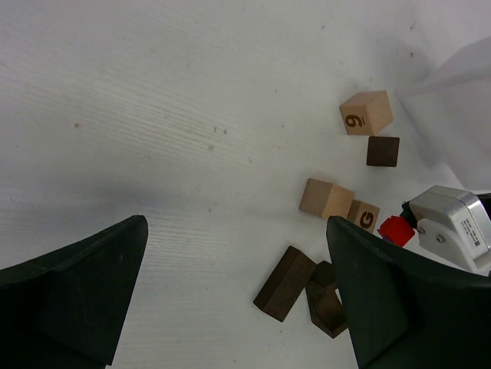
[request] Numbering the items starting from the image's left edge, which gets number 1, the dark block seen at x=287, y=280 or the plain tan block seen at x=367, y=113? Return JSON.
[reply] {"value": "the dark block"}
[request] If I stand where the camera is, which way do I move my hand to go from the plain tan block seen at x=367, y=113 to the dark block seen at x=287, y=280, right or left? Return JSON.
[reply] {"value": "left"}
